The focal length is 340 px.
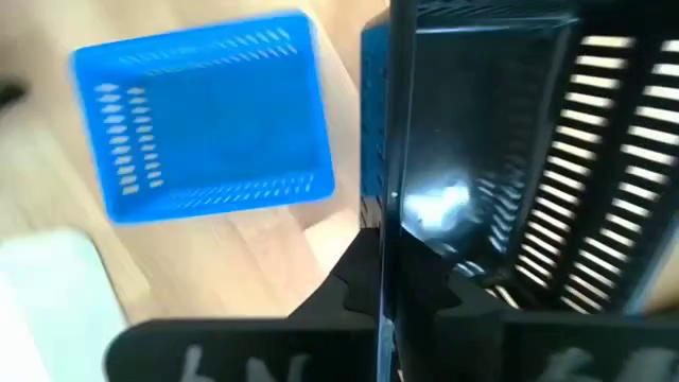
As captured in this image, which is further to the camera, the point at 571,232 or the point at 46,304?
the point at 46,304

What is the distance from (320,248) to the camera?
0.276 metres

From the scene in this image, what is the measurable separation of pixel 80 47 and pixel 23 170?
114 mm

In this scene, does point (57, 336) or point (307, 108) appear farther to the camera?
point (57, 336)

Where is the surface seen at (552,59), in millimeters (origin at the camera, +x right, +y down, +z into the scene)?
(112, -68, 177)

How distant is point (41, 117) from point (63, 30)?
2.77 inches

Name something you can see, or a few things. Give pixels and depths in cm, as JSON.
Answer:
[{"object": "black slotted basket", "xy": [499, 138], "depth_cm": 18.9}, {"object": "blue basket", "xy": [202, 117], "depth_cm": 25.8}]

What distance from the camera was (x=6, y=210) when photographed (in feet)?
0.936

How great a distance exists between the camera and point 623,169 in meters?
0.159

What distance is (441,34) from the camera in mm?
165

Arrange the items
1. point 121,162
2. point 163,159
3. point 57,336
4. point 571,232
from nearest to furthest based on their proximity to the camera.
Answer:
point 571,232 < point 121,162 < point 163,159 < point 57,336

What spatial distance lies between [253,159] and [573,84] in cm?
21.1

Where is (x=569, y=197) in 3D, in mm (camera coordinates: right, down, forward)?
(125, 4, 184)

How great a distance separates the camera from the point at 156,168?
26.3cm

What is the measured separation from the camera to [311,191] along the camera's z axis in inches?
8.34

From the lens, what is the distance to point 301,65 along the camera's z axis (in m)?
0.245

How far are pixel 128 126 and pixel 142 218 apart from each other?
6.9 centimetres

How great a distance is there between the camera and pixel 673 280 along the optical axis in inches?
10.52
